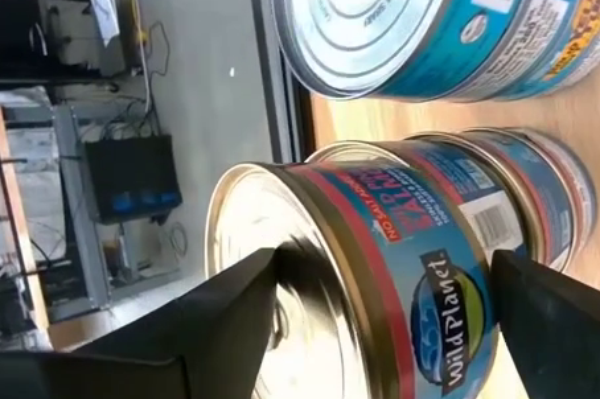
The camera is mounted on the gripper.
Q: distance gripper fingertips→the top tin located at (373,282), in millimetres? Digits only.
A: 21
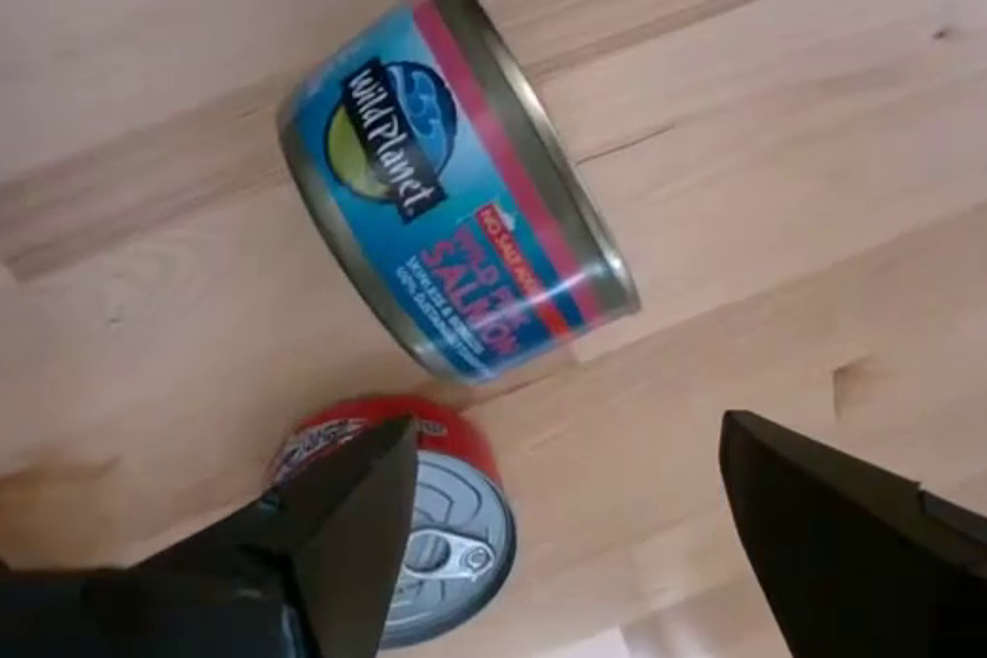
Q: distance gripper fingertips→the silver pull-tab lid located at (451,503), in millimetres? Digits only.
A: 98
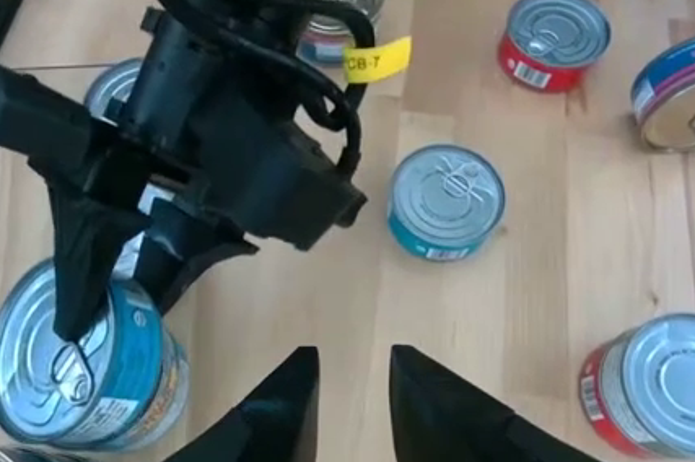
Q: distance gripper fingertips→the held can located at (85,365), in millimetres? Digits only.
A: 160
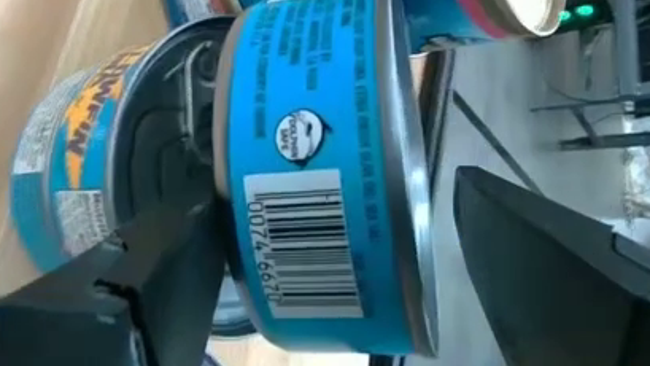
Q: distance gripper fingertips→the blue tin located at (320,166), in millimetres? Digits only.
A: 23
